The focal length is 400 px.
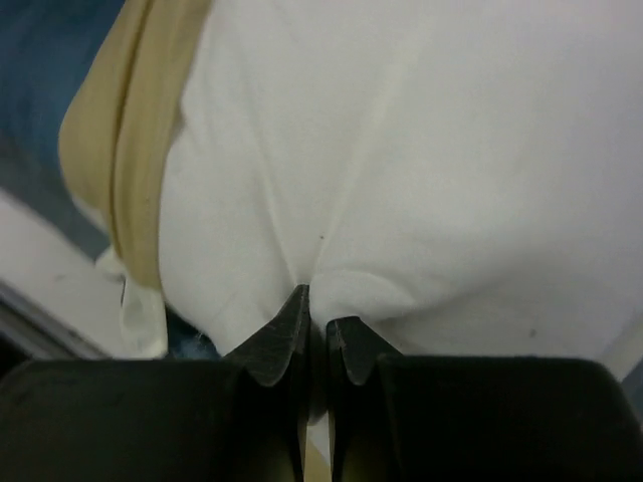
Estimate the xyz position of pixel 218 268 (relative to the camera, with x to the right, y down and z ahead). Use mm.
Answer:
(-42, 9, 162)

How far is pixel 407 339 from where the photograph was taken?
13.6 centimetres

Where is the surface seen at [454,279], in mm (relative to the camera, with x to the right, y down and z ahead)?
(44, 11, 130)

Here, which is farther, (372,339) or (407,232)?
(407,232)

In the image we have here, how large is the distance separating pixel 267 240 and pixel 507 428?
132 mm

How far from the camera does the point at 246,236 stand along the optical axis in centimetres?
15.8

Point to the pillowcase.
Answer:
(132, 150)

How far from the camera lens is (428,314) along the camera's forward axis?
0.134 metres

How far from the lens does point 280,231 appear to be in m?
0.154

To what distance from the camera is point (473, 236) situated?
0.128 m

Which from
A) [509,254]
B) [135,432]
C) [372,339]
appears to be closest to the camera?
[135,432]

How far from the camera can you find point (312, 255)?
15.0 centimetres

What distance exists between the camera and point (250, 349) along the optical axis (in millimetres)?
86

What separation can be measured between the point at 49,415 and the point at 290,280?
12.3 centimetres

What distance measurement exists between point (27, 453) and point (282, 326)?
72mm

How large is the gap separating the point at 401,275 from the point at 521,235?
0.040 m

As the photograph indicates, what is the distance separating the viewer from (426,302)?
0.433 ft

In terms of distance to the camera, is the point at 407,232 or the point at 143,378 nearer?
the point at 143,378
